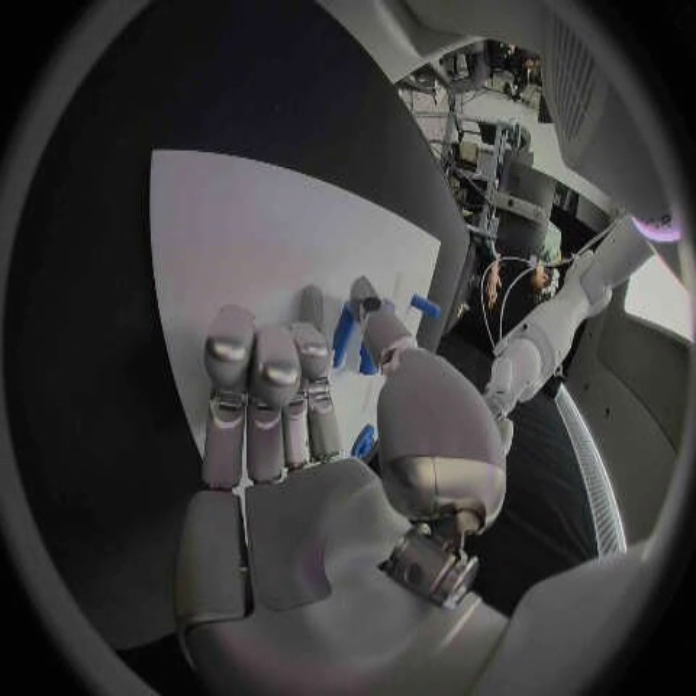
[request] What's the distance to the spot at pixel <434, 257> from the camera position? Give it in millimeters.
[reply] around 317mm
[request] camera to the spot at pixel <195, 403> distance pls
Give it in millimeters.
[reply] around 96mm
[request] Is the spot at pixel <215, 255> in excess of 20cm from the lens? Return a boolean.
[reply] false
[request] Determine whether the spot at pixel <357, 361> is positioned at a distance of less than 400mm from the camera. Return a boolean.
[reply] true
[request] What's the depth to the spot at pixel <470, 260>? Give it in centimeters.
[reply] around 127.7cm
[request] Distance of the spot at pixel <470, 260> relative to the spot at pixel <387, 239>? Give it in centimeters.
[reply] around 152.1cm
